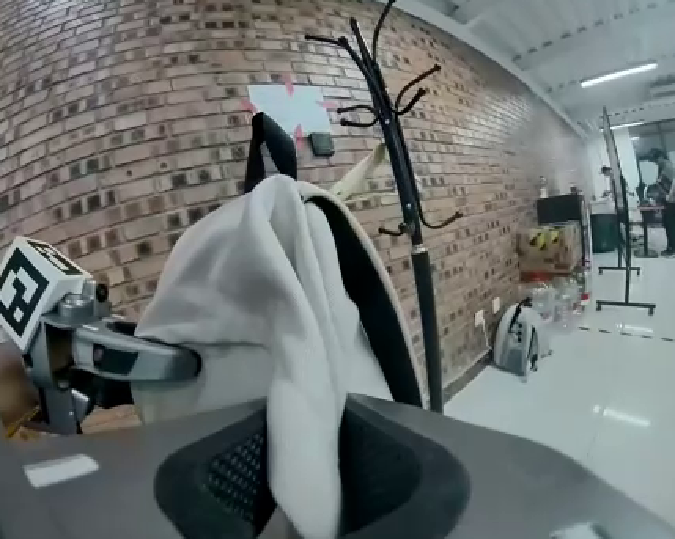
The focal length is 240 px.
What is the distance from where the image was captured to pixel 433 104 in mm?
1175

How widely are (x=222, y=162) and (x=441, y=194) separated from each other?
40.91 inches

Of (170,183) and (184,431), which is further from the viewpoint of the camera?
(170,183)

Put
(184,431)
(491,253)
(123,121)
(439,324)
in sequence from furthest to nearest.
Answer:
1. (491,253)
2. (439,324)
3. (123,121)
4. (184,431)

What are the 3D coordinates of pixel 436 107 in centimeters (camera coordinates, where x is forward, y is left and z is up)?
(118.6, -58.0, 93.6)

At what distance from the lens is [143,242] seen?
589mm

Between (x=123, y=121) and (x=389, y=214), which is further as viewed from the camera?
(x=389, y=214)

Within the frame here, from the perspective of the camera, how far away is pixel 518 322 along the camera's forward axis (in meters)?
1.260

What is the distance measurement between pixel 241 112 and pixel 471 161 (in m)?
1.326

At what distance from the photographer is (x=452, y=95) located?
1270 mm

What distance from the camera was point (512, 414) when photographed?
1.004 meters

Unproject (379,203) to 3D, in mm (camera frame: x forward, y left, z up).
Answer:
(986, -181, 280)

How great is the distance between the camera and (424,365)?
3.744 ft

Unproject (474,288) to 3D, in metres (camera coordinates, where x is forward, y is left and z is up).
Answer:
(1.335, -0.829, -0.108)

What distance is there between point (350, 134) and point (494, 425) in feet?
5.150

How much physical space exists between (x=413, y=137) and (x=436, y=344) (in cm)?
97.7

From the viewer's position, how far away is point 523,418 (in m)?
0.944

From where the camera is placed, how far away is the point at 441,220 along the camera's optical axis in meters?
1.178

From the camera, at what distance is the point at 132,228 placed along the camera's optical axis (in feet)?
1.873

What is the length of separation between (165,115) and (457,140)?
1.461m

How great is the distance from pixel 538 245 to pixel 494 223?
0.440 m

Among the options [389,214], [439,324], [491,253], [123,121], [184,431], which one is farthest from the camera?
[491,253]
